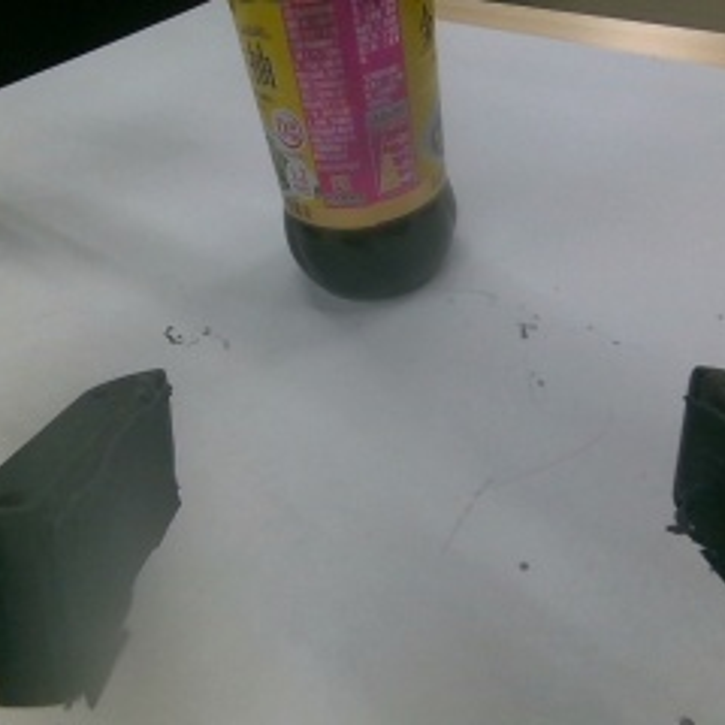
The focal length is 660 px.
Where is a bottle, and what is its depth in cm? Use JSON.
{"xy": [339, 52], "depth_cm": 18.2}
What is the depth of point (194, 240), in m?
0.296
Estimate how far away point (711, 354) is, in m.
0.204
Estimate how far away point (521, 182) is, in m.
0.290
